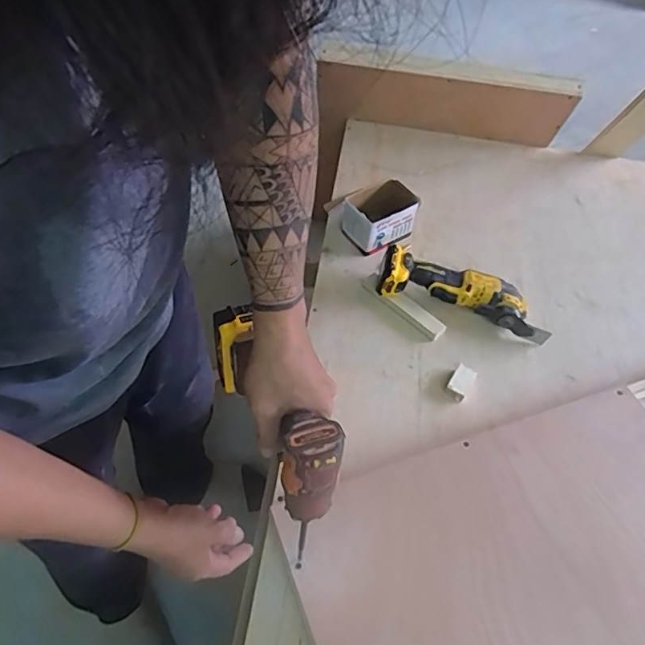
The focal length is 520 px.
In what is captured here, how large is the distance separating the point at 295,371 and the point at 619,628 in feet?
1.638

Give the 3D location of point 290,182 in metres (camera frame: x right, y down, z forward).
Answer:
(-0.027, -0.116, 0.435)

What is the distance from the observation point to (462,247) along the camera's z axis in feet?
3.524

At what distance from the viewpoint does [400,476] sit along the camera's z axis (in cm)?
72.4

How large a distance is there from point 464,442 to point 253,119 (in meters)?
0.540

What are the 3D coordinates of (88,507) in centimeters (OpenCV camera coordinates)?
(-19.8, 15.6, 43.0)

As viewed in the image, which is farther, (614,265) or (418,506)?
(614,265)

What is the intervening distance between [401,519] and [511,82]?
102.7 centimetres

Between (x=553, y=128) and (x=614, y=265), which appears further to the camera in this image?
(x=553, y=128)

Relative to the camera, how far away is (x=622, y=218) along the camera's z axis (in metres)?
1.206

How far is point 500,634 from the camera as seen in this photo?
0.602 metres

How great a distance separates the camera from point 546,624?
2.012 feet

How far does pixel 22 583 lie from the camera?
102.4cm

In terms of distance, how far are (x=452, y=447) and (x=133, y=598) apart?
2.255 ft

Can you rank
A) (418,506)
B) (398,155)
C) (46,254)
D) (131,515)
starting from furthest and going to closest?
(398,155), (418,506), (131,515), (46,254)

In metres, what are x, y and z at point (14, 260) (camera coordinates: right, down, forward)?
(-0.175, -0.035, 0.290)

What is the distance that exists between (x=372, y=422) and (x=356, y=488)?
120mm

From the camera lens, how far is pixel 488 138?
136.0 centimetres

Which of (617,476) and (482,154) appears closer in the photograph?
(617,476)

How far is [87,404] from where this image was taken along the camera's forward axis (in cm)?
52.7

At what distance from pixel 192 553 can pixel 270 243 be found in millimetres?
315

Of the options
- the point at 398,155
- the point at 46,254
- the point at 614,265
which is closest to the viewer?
the point at 46,254

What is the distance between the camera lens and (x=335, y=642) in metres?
0.578
